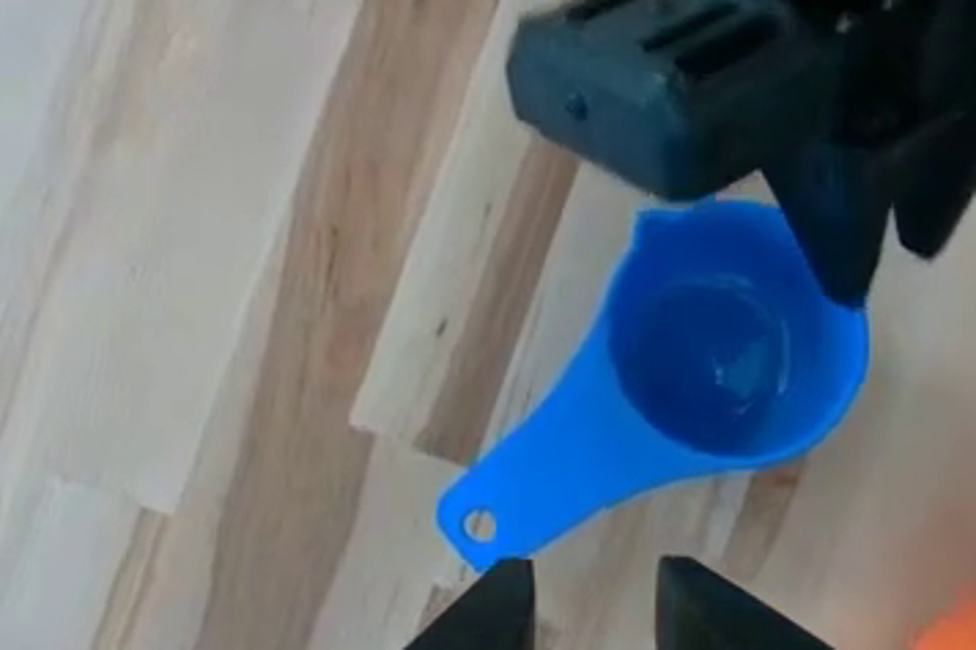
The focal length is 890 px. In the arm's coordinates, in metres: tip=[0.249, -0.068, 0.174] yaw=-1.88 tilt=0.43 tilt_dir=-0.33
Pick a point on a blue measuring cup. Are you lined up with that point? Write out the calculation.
Blue measuring cup: at (716, 371)
Going straight down, the gripper lands at: (550, 549)
Offset right in the picture ≈ 0.052 m
Offset up in the picture ≈ 0.058 m
Picture right, in the arm's axes = (cos(yaw), sin(yaw)) = (cos(-1.88), sin(-1.88)) = (-0.304, -0.953)
Picture up, in the arm's axes = (-sin(yaw), cos(yaw)) = (0.953, -0.304)
Move = offset right × picture right + offset up × picture up = 0.052 × (-0.304, -0.953) + 0.058 × (0.953, -0.304) = (0.039, -0.067) m
Target = tip + move = (0.249, -0.068) + (0.039, -0.067) = (0.288, -0.135) m
Length of the move = √(0.039² + (-0.067)²) = 0.078 m
Lined up (within 0.02 m)? 0.078 ≥ 0.02, so no
